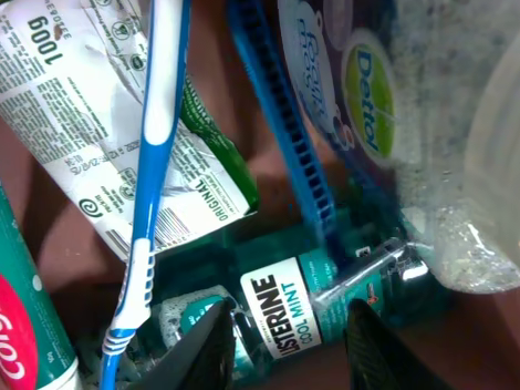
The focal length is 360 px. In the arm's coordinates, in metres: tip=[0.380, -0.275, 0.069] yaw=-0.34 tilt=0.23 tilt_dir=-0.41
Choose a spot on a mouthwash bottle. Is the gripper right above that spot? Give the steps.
Mouthwash bottle: pixel (268, 273)
Spot straight below the gripper: (253, 191)
Offset right in the image ≈ 0.001 m
Offset up in the image ≈ -0.024 m
Image right, in the arm's axes = (cos(yaw), sin(yaw)) = (cos(-0.34), sin(-0.34)) = (0.943, -0.333)
Image up, in the arm's axes = (-sin(yaw), cos(yaw)) = (0.333, 0.943)
Move = offset right × image right + offset up × image up = 0.001 × (0.943, -0.333) + (-0.024) × (0.333, 0.943) = (-0.007, -0.023) m
Goal = tip + move = (0.380, -0.275) + (-0.007, -0.023) = (0.373, -0.298) m
Distance to move = √((-0.007)² + (-0.023)²) = 0.024 m
Lined up (within 0.02 m)? 0.024 ≥ 0.02, so no
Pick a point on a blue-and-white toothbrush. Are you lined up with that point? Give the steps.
Blue-and-white toothbrush: pixel (170, 12)
Spot straight below the gripper: (253, 191)
Offset right in the image ≈ -0.023 m
Offset up in the image ≈ 0.073 m
Image right, in the arm's axes = (cos(yaw), sin(yaw)) = (cos(-0.34), sin(-0.34)) = (0.943, -0.333)
Image up, in the arm's axes = (-sin(yaw), cos(yaw)) = (0.333, 0.943)
Move = offset right × image right + offset up × image up = -0.023 × (0.943, -0.333) + 0.073 × (0.333, 0.943) = (0.003, 0.076) m
Goal = tip + move = (0.380, -0.275) + (0.003, 0.076) = (0.383, -0.199) m
Distance to move = √(0.003² + 0.076²) = 0.076 m
Lined up (within 0.02 m)? 0.076 ≥ 0.02, so no
